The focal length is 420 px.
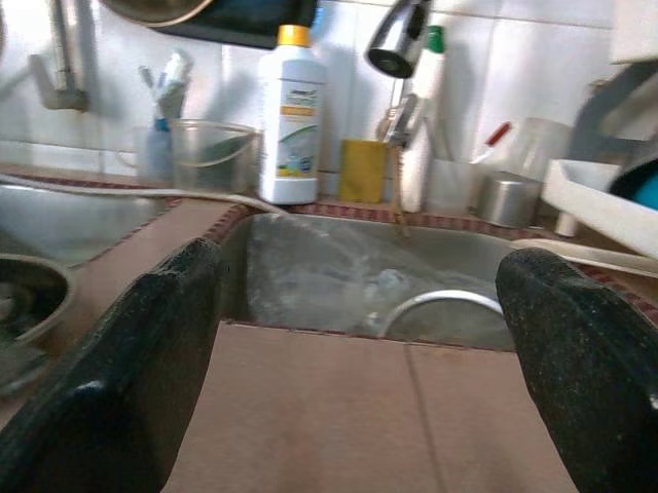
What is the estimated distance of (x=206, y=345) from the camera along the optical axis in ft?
0.284

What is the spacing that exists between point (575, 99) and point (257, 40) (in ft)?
1.527

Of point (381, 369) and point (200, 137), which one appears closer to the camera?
point (381, 369)

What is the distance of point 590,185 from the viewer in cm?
55.6

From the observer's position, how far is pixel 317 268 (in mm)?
548

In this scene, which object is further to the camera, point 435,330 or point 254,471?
point 435,330

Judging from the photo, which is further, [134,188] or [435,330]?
[134,188]

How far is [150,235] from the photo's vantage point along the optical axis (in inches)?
16.03

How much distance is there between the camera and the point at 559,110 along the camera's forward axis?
605 mm

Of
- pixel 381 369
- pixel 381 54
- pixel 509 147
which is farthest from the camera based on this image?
pixel 509 147

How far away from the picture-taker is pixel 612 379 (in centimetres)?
6.2

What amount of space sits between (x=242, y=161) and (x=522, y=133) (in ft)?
1.259

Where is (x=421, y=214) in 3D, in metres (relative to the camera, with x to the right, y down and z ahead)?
(0.130, -0.035, 0.590)

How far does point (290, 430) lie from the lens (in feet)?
0.605

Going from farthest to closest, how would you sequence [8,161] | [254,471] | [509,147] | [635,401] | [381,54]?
[8,161], [509,147], [381,54], [254,471], [635,401]

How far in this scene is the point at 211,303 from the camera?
88 mm

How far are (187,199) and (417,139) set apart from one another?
0.319 m

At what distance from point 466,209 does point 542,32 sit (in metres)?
0.266

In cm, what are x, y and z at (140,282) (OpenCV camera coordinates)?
(-3.2, 0.8, 7.0)

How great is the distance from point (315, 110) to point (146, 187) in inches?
10.52

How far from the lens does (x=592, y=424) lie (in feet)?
0.218

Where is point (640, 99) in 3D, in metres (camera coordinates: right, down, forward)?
(0.412, -0.185, 0.546)

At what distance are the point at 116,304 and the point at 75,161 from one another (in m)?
0.702
